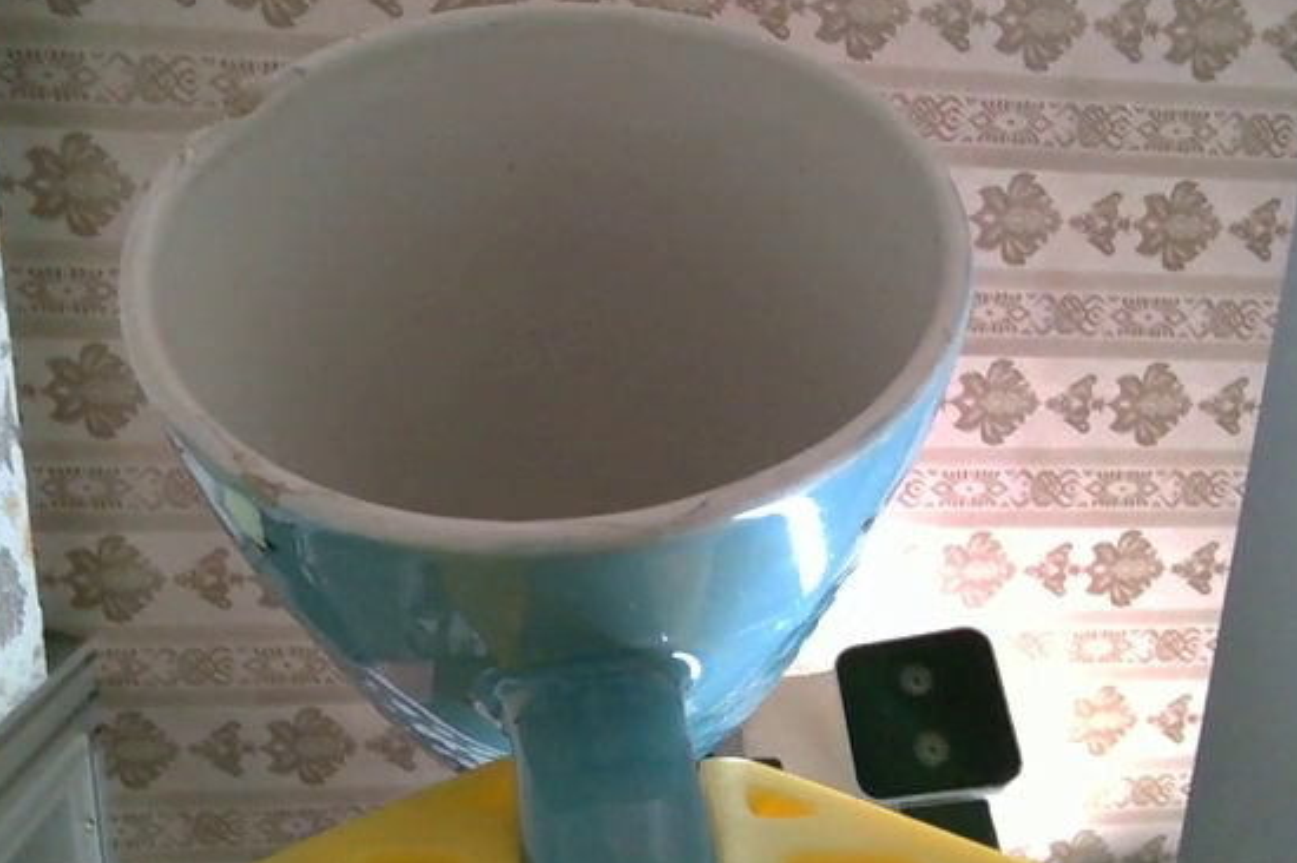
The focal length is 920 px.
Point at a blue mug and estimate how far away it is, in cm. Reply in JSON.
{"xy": [545, 324], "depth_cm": 13.7}
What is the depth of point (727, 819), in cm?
7.5
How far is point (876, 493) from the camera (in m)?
0.082
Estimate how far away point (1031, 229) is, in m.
0.701
